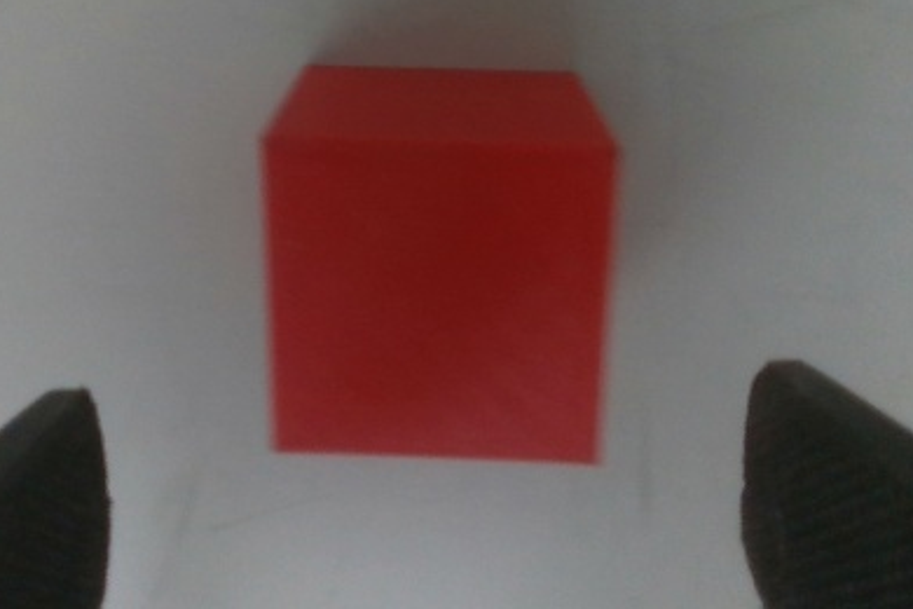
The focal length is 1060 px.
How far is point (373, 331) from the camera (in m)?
0.14
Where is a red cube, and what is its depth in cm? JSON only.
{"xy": [441, 263], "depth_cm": 14.1}
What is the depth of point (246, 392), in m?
0.20
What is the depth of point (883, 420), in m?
0.10
